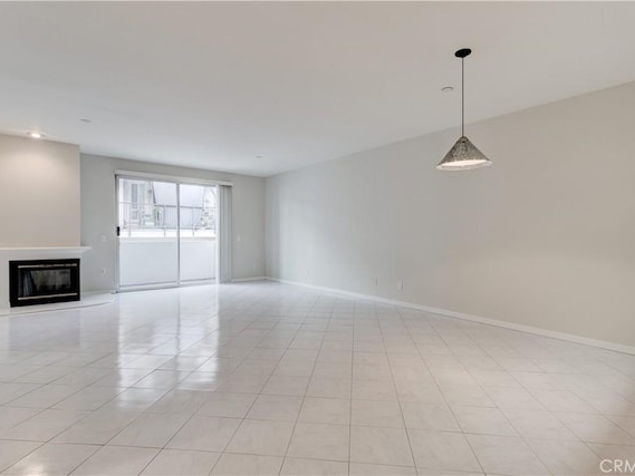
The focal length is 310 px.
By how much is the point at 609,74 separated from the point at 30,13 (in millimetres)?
5031

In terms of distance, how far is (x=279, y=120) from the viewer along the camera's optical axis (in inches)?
171

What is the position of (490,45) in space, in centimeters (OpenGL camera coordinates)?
(146, 162, -257)

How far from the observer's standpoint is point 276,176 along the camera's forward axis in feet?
27.2

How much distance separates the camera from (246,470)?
64.4 inches

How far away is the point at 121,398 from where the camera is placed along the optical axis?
2385mm

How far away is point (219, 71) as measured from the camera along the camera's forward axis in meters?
3.06

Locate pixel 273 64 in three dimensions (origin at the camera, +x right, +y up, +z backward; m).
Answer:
(-0.40, 1.63, -2.90)

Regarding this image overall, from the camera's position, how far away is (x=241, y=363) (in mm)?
3005

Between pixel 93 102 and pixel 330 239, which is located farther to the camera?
pixel 330 239

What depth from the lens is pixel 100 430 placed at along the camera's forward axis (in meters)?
1.99

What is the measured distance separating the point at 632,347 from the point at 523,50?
125 inches

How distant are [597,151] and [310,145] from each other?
3.98 metres

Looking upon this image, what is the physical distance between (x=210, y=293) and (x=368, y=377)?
15.8ft

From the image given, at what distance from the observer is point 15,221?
17.2 ft

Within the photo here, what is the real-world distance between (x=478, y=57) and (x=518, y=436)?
118 inches

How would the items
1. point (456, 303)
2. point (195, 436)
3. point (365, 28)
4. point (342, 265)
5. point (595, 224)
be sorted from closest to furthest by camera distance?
1. point (195, 436)
2. point (365, 28)
3. point (595, 224)
4. point (456, 303)
5. point (342, 265)

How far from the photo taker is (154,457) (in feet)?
5.71

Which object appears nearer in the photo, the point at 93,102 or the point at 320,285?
the point at 93,102

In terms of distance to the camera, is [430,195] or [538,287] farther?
[430,195]

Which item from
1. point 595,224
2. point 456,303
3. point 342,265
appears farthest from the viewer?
point 342,265

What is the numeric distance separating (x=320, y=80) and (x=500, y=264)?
328 centimetres

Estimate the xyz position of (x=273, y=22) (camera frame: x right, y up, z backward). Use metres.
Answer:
(-0.32, 1.61, -2.33)
